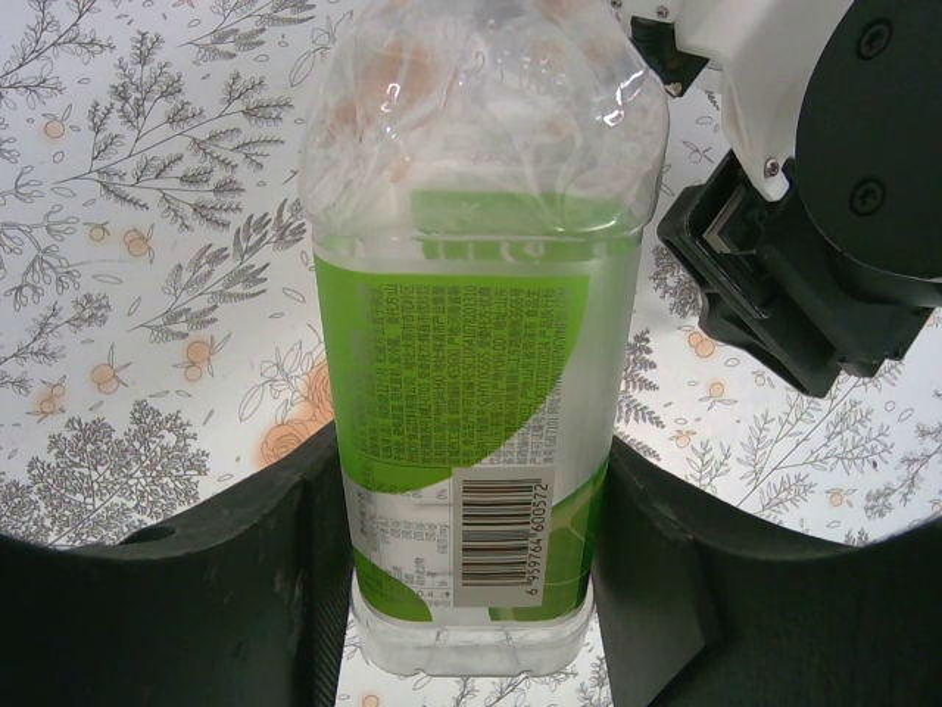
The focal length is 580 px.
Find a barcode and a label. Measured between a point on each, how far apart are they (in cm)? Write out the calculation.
Barcode: pixel (505, 511), depth ≈ 9.9 cm
Label: pixel (449, 361), depth ≈ 8.7 cm
Offset across the image ≈ 2.7 cm
Depth offset = 9.9 − 8.7 = 1.2 cm
Straight-line distance = √(offset across the image² + depth offset²) = √(2.7² + 1.2²) = 3.0 cm
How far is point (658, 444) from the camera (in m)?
0.316
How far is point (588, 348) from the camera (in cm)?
8.8
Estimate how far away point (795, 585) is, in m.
0.045
